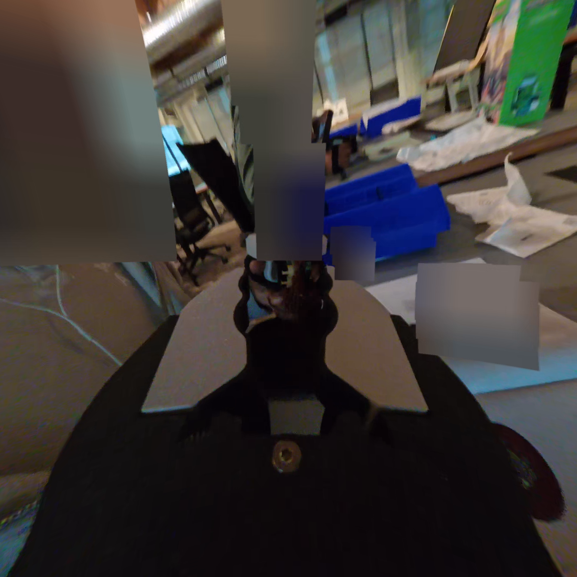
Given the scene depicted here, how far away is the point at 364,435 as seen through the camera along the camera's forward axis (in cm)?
6.3

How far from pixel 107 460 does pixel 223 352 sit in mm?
35

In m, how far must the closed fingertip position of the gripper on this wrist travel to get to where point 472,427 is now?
0.106

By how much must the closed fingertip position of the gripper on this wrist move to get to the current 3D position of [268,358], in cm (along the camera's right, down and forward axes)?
(-2.6, 10.4, 18.1)

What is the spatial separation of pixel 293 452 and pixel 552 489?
220 mm

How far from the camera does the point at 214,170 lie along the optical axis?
3.301 feet

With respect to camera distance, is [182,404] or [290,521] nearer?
[290,521]

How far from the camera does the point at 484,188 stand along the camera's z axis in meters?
0.505

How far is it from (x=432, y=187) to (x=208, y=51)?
5.869m

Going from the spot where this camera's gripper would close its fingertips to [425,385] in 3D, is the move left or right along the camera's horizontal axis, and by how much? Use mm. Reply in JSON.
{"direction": "right", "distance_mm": 39}

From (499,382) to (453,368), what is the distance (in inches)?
1.33

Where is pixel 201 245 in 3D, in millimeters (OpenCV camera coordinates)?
(-1231, -608, 3438)

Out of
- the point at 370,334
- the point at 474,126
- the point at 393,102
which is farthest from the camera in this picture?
the point at 393,102

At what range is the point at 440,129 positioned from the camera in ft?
3.012

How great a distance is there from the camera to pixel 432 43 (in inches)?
194.28

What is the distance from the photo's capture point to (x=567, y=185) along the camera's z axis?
1.355 ft

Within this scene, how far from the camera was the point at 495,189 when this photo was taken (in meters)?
0.443

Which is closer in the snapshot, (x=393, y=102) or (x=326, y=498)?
(x=326, y=498)

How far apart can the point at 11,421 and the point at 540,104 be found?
1.032m

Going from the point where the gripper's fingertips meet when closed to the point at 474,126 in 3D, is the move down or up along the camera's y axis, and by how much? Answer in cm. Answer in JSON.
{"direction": "up", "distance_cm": 42.3}

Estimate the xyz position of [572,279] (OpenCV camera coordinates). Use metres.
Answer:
(0.317, -0.011, 0.270)

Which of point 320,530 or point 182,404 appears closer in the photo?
point 320,530

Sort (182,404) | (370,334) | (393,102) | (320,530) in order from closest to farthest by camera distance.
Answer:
(320,530)
(182,404)
(370,334)
(393,102)

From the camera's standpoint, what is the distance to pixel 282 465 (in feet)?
0.171

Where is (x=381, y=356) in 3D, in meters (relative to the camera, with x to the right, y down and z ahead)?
(0.029, 0.021, 0.075)

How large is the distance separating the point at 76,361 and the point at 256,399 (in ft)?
0.602

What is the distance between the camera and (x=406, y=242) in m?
0.397
